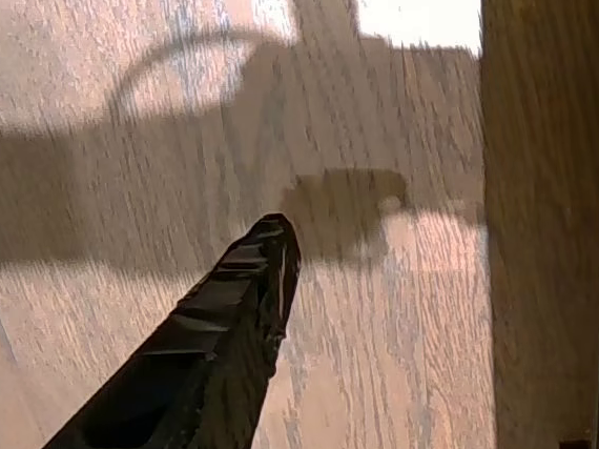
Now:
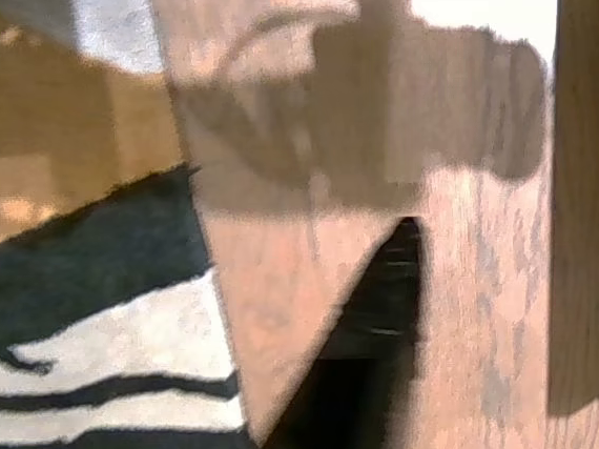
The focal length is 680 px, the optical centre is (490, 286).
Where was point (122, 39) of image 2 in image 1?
out of view
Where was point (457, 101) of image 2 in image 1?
[163, 154]
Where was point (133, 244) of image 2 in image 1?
out of view
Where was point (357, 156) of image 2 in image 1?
[41, 229]
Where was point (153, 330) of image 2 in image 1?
out of view
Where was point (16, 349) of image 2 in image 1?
out of view
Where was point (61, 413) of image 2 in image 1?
out of view
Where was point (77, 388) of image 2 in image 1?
out of view
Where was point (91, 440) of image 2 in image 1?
out of view
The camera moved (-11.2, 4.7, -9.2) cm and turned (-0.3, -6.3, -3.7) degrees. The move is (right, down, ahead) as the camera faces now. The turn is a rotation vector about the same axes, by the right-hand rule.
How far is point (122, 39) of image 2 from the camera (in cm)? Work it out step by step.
Match in image 1: out of view, so can't triangulate
Depth ≈ 46.8 cm
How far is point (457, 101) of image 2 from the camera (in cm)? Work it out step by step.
Match in image 1: (163, 154)
Lens distortion: small
Corrected for the turn = (163, 154) rotated by (0.3, 6.3, 3.7) degrees = (259, 139)
Disparity in x = 259 − 457 = -198 px
Pixels from centre = 259 − 490 = -231 px
Depth = (focal length × move right − pixels from centre × move ahead) / disparity = (680 × (-11.2) − (-231) × (-9.2)) / (-198) = (-7616 − 2125.2) / (-198) = -9741.2 / (-198) = 49.2 cm
